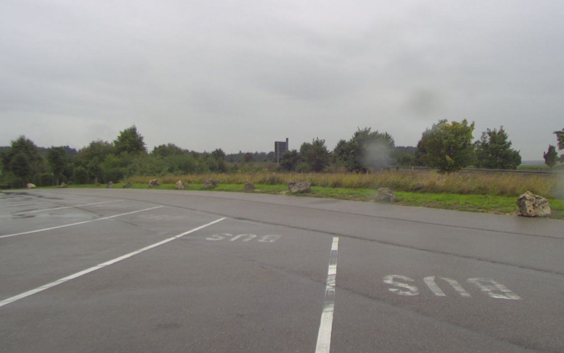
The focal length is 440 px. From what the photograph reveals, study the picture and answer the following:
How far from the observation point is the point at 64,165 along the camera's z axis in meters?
67.4

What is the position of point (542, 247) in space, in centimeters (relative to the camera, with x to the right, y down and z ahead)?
(491, 129, 821)

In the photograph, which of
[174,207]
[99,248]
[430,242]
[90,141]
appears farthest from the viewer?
[90,141]

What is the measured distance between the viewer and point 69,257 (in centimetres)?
725

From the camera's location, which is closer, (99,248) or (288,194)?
(99,248)

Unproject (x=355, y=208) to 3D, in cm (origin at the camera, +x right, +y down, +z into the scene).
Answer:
(254, 106, 1522)

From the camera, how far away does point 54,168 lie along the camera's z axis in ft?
201

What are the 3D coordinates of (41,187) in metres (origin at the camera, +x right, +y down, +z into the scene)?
(-29.89, 1.31, 55.49)

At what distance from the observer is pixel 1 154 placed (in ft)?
265

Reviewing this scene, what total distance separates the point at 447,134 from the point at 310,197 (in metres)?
29.2

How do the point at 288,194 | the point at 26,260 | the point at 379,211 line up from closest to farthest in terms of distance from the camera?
the point at 26,260 < the point at 379,211 < the point at 288,194

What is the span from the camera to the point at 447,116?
153 feet

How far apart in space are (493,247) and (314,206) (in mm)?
8241

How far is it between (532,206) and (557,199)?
2.48m

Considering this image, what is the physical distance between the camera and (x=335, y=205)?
16.2 metres

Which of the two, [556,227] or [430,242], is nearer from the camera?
[430,242]

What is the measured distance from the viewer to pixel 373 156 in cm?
6462

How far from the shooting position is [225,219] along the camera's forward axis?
13110 millimetres

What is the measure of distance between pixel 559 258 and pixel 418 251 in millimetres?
2256

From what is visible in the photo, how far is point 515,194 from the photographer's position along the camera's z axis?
15982mm

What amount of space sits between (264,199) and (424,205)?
6.96 meters

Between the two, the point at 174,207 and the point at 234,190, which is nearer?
the point at 174,207

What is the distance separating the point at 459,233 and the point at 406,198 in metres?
7.41
